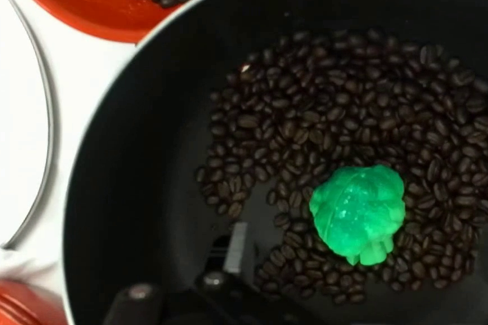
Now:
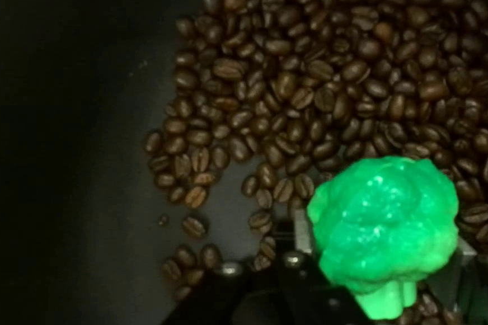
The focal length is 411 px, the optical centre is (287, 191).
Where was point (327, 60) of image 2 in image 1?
[315, 109]
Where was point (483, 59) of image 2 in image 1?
[420, 97]
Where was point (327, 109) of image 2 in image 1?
[318, 142]
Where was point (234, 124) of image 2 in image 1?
[256, 157]
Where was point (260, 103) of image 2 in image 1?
[272, 140]
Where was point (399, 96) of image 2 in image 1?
[366, 128]
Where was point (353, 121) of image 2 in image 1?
[337, 147]
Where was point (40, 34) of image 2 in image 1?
[138, 131]
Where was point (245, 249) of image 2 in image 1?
[274, 242]
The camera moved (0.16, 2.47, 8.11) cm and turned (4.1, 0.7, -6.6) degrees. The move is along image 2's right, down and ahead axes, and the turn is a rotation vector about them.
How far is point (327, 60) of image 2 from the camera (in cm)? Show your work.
In image 1: (315, 109)
Lens distortion: small
With the camera's turn undone = (315, 109) rotated by (-4.1, -0.7, 6.6) degrees = (317, 143)
Parallax in y = 143 - 60 = 83 px
Pixels from centre = 143 - 191 = -48 px
Depth = (focal length * move down - pixels from centre * move ahead) / parallax = (411 * 2.47 - (-48) * 8.11) / 83 = (1015.17 - (-389.28)) / 83 = 1404.45 / 83 = 16.9 cm
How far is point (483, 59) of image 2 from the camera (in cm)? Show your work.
In image 1: (420, 97)
Lens distortion: small
With the camera's turn undone = (420, 97) rotated by (-4.1, -0.7, 6.6) degrees = (421, 143)
Parallax in y = 143 - 59 = 84 px
Pixels from centre = 143 - 191 = -48 px
Depth = (focal length * move down - pixels from centre * move ahead) / parallax = (411 * 2.47 - (-48) * 8.11) / 84 = (1015.17 - (-389.28)) / 84 = 1404.45 / 84 = 16.7 cm
